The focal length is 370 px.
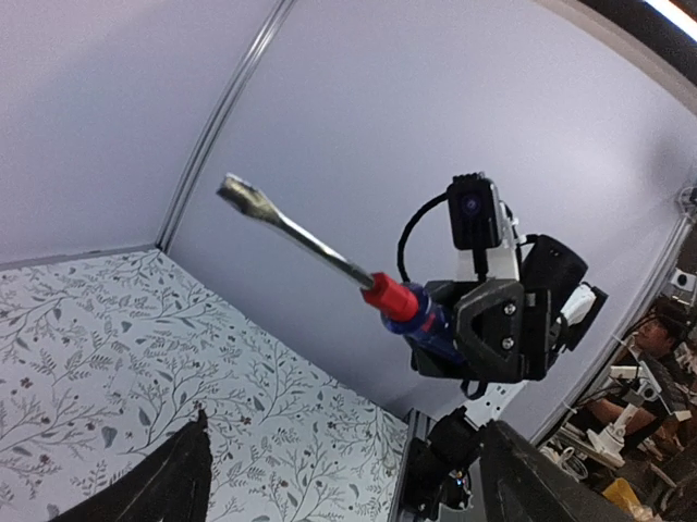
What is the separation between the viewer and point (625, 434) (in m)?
1.01

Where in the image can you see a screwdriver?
(328, 257)

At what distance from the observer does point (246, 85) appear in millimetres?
796

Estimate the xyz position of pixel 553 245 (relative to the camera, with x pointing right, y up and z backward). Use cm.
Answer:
(17.9, 0.9, -28.5)

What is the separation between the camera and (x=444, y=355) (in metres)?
0.19

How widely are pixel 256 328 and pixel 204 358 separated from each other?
0.620 ft

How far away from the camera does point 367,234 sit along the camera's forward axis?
0.76 meters

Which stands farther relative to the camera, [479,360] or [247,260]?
[247,260]

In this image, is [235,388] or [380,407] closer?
[235,388]

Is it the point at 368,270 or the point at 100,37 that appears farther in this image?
the point at 368,270

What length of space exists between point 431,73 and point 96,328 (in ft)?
2.54

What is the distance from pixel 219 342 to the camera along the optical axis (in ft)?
2.11

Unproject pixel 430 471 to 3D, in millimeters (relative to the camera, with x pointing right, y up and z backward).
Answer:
(141, -355, -531)

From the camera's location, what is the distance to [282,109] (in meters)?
0.78

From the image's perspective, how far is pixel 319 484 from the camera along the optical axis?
0.45 metres

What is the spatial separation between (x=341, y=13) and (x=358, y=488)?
3.053 ft

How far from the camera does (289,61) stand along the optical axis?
2.509ft

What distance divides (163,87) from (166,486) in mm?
740
